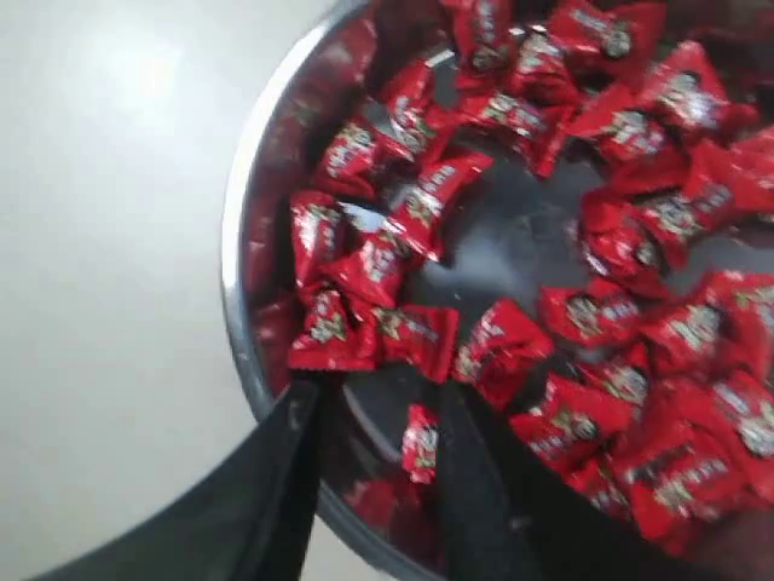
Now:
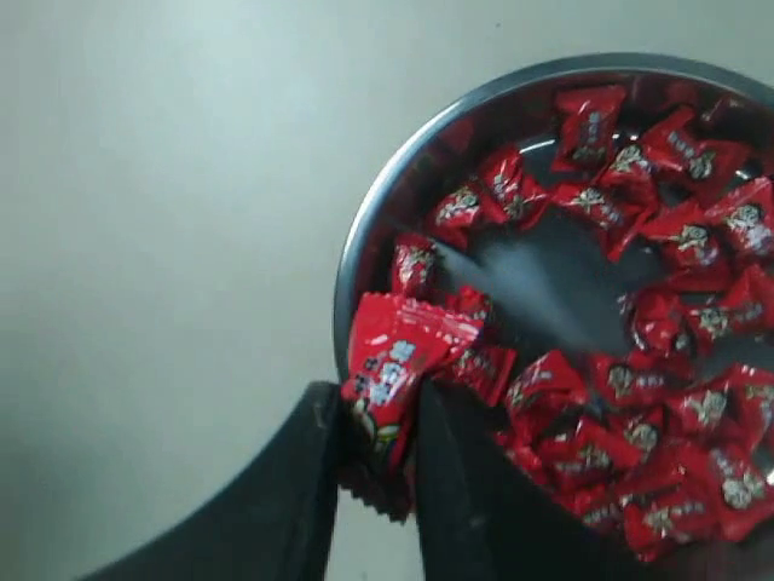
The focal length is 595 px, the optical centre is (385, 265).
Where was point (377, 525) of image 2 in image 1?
[328, 559]
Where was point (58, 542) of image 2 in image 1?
out of view
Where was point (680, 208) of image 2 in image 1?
[606, 95]
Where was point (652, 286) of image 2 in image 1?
[596, 194]
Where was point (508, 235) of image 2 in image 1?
[418, 170]
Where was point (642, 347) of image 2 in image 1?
[601, 269]
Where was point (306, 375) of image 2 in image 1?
[211, 392]
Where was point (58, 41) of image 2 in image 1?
out of view
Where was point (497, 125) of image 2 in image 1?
[378, 43]
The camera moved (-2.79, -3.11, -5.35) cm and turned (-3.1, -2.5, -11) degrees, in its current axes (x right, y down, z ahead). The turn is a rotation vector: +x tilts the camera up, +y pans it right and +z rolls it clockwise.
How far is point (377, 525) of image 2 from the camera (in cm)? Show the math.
Same point in image 1: (328, 559)
Lens distortion: small
Without the rotation = (328, 559) rotated by (3.1, 2.5, 11) degrees = (305, 506)
Shift in x = 305 - 377 = -72 px
Pixels from centre = 305 - 385 = -80 px
Depth = (focal length · move right - pixels from centre · move ahead) / shift = (595 · (-2.79) - (-80) · (-5.35)) / (-72) = (-1660.05 - 428) / (-72) = -2088.05 / (-72) = 29.0 cm
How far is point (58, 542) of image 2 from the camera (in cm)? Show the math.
Same point in image 1: out of view, so can't triangulate
Estimated depth ≈ 32.3 cm
